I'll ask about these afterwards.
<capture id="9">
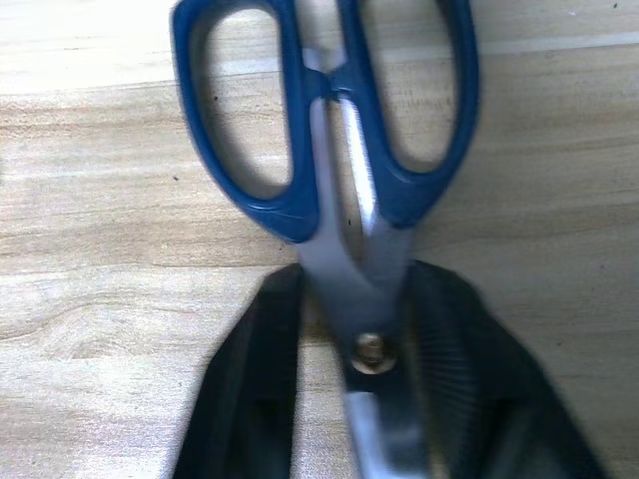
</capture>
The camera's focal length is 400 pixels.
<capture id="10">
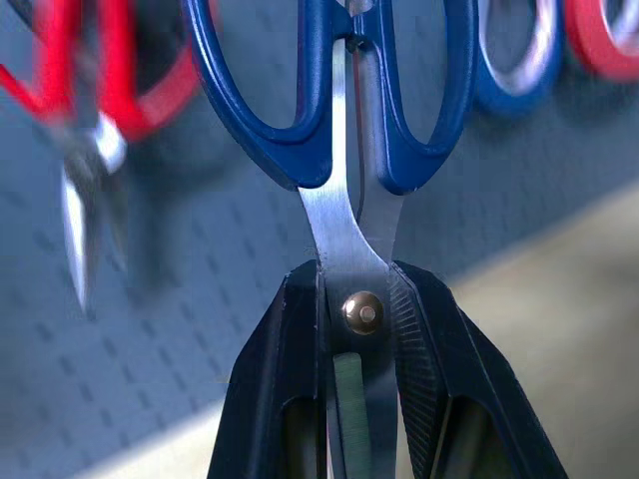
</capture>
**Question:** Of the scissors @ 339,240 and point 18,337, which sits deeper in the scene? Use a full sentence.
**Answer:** Between the scissors @ 339,240 and point 18,337, the more distant from the lens is point 18,337.

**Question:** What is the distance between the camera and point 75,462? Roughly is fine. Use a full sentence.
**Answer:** In this image, the depth of point 75,462 is roughly 25 cm.

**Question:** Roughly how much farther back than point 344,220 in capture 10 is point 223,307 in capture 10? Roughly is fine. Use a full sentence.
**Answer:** Depth-wise, point 223,307 in capture 10 exceeds point 344,220 in capture 10 by 16 cm.

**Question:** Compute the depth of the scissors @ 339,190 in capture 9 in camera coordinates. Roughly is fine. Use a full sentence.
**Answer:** Looking through the camera, the scissors @ 339,190 in capture 9 is about 11 cm away.

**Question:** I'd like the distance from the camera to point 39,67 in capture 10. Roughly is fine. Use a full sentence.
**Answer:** Point 39,67 in capture 10 is at a depth of 17 cm.

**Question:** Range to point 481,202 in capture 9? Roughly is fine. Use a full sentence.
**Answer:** From where the picture was taken, point 481,202 in capture 9 is about 10 cm away.

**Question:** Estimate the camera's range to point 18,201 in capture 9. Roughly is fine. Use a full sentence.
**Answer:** Along the camera's viewing axis, point 18,201 in capture 9 is 12 cm out.

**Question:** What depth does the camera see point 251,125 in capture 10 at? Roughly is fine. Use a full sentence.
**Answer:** Judging by eye, point 251,125 in capture 10 is 8 cm from the camera.

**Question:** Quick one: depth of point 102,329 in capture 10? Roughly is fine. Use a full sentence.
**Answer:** Seen from the camera, point 102,329 in capture 10 lies at a depth of 23 cm.

